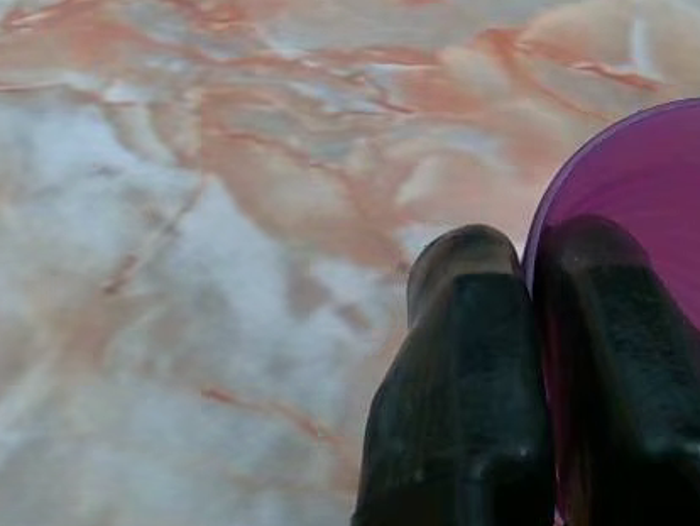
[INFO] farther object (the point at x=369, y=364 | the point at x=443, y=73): the point at x=443, y=73
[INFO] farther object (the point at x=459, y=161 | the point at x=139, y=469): the point at x=459, y=161
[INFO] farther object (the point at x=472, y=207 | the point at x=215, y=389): the point at x=472, y=207
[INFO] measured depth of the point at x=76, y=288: 0.195 m
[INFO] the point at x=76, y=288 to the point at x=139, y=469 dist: 0.055 m
